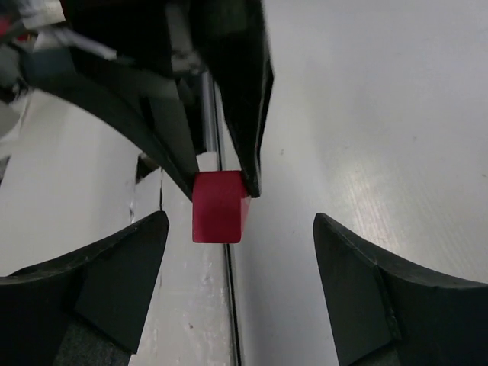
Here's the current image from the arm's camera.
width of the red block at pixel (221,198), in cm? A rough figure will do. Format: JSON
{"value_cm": 3}
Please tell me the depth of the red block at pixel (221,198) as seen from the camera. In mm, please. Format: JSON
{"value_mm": 169}
